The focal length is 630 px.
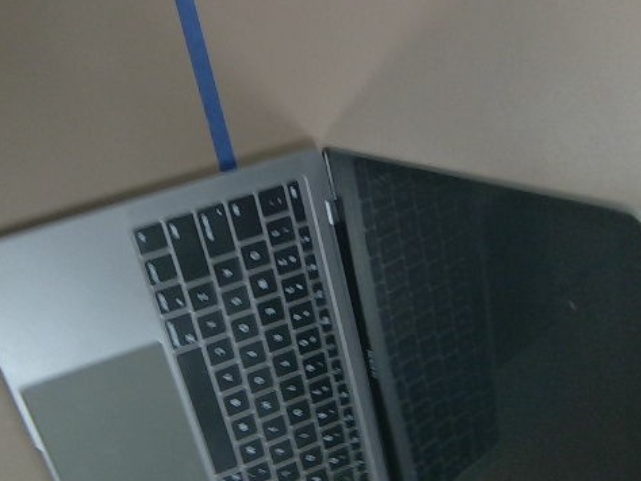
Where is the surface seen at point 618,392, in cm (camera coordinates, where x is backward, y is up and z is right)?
(-24.1, -5.6, 11.0)

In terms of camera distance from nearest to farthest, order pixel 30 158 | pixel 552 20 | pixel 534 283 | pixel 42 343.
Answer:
pixel 534 283 < pixel 30 158 < pixel 42 343 < pixel 552 20

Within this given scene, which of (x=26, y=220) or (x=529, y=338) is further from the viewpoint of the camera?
(x=26, y=220)

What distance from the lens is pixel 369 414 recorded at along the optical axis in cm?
44.2

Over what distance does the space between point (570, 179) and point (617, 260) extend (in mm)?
245

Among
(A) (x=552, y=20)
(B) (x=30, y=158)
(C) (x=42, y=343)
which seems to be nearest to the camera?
(B) (x=30, y=158)

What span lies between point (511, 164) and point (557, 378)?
0.639 feet

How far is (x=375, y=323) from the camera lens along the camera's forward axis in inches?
16.06

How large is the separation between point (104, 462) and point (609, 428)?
0.952ft

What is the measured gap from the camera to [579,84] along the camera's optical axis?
42.8cm

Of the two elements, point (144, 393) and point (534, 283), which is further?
point (144, 393)

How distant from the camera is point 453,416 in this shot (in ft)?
1.19

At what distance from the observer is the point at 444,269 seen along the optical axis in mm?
315

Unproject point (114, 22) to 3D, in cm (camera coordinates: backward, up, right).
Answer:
(-32.3, 11.5, -10.8)

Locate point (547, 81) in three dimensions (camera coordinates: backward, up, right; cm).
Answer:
(-41.9, 10.4, 14.7)

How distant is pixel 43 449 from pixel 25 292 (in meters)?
0.10

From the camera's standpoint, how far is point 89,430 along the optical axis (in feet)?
1.24

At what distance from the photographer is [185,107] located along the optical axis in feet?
1.14

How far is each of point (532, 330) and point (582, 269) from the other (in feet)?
0.15

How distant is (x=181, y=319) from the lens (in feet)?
1.24

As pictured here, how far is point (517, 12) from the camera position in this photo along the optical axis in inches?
15.68

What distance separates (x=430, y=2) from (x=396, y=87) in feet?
0.17

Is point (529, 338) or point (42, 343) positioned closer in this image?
point (529, 338)
